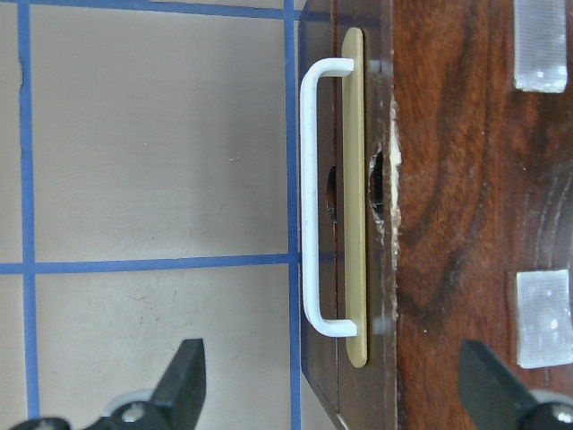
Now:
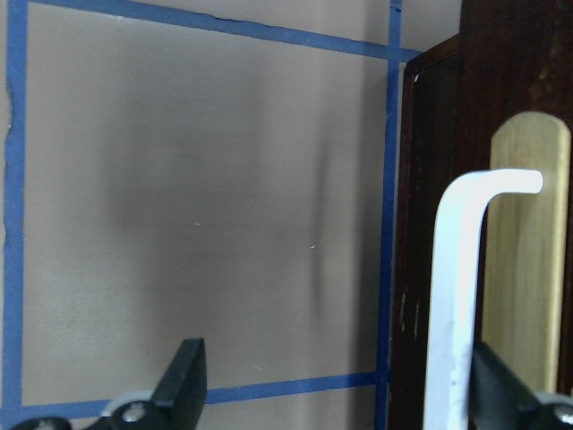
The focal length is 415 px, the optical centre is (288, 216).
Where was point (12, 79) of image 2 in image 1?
[21, 53]
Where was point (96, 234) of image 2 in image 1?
[77, 150]
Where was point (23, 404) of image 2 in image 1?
[36, 261]
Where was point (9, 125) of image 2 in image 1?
[21, 82]
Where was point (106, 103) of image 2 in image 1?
[80, 65]
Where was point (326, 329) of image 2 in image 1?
[246, 219]
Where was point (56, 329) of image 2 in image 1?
[55, 212]
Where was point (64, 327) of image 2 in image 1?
[60, 211]
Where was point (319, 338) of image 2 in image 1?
[240, 225]
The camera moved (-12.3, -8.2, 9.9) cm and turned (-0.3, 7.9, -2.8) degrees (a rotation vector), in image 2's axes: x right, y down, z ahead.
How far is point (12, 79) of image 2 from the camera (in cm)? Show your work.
Same point in image 1: (21, 53)
Lens distortion: small
With the camera's turn undone = (21, 53) rotated by (0.3, -7.9, 2.8) degrees = (-59, 17)
Shift in x = -59 - 12 = -71 px
Pixels from centre = -59 - 288 = -347 px
Depth = (focal length × move right - pixels from centre × move ahead) / shift = (415 × (-12.3) - (-347) × 9.9) / (-71) = (-5104.5 - (-3435.3)) / (-71) = -1669.2 / (-71) = 23.5 cm
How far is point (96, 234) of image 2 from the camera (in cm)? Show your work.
Same point in image 1: (77, 150)
Lens distortion: small
With the camera's turn undone = (77, 150) rotated by (0.3, -7.9, 2.8) degrees = (3, 129)
Shift in y = 129 - 234 = -105 px
Pixels from centre = 129 - 216 = -87 px
Depth = (focal length × move down - pixels from centre × move ahead) / shift = (415 × (-8.2) - (-87) × 9.9) / (-105) = (-3403 - (-861.3)) / (-105) = -2541.7 / (-105) = 24.2 cm
